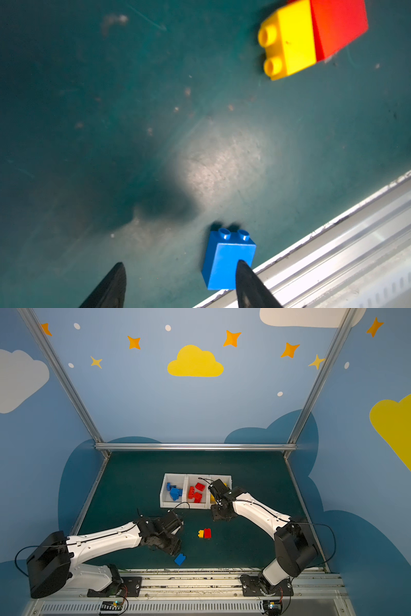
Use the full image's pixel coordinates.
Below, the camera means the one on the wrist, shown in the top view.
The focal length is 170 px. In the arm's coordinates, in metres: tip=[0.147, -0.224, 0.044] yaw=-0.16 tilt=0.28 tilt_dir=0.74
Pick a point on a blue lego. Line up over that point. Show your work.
Blue lego: pixel (227, 260)
Spot straight below the gripper: (169, 222)
Error right in the picture ~ 0.041 m
Error up in the picture ~ -0.026 m
Picture right, in the arm's axes = (cos(yaw), sin(yaw)) = (cos(-0.16), sin(-0.16)) = (0.987, -0.159)
Picture up, in the arm's axes = (-sin(yaw), cos(yaw)) = (0.159, 0.987)
Move = error right * picture right + error up * picture up = 0.041 * (0.987, -0.159) + (-0.026) * (0.159, 0.987) = (0.036, -0.032) m
Goal = tip + move = (0.147, -0.224) + (0.036, -0.032) = (0.183, -0.256) m
Length of the move = sqrt(0.036**2 + (-0.032)**2) = 0.048 m
Lined up before moving (within 0.02 m)? 0.048 >= 0.02, so no
